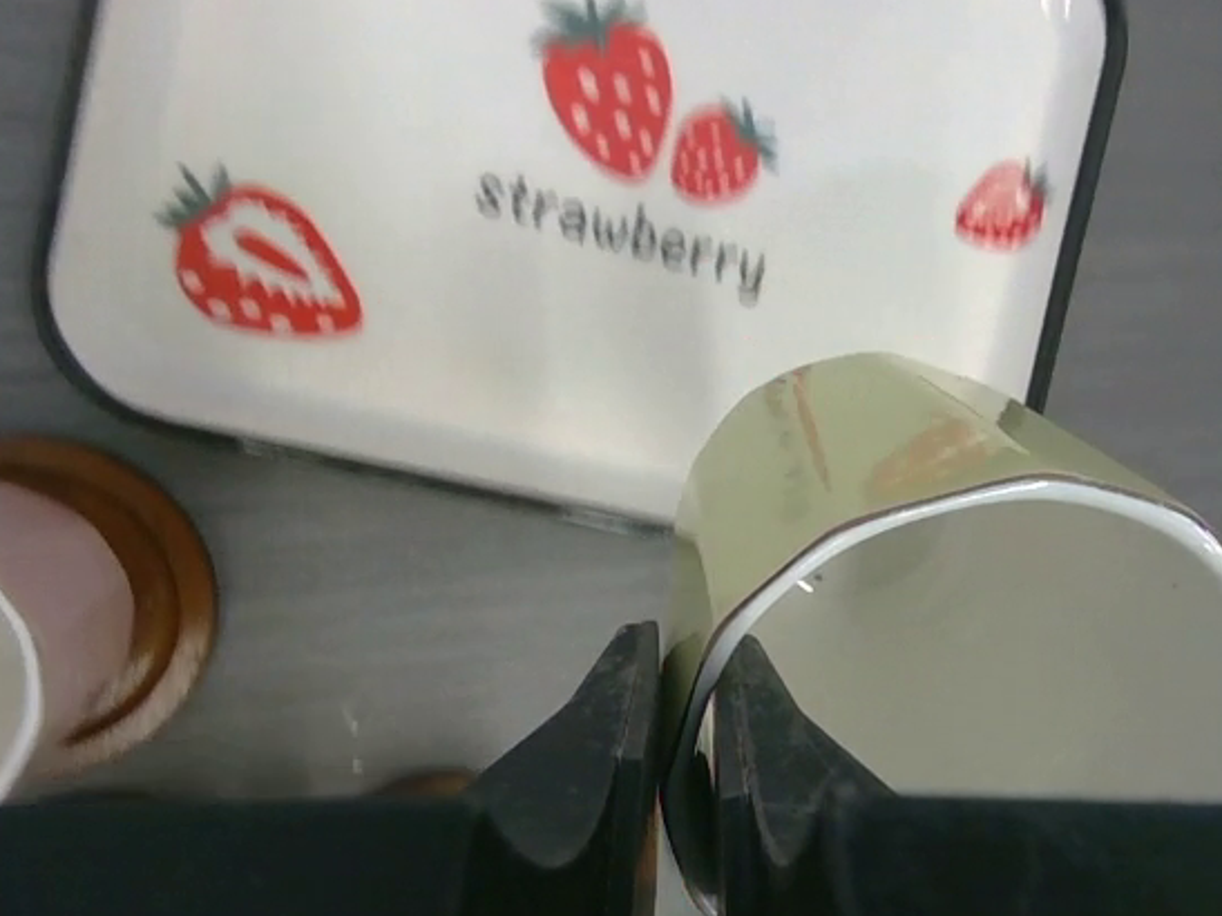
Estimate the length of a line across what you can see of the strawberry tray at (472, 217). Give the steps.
Real size ~ 37.0 cm
Opposite edges: (48, 251), (1077, 251)
Apparent size = 1077 - 48 = 1029 px
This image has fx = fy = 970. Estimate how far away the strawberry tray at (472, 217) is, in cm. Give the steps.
Distance from the camera = focal length * real size / apparent size = 970 * 37.0 / 1029 = 34.9 cm
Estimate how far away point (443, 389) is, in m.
0.34
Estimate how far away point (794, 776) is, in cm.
8.4
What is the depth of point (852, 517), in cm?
11.2
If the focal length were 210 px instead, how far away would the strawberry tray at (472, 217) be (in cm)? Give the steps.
Distance from the camera = focal length * real size / apparent size = 210 * 37.0 / 1029 = 7.6 cm
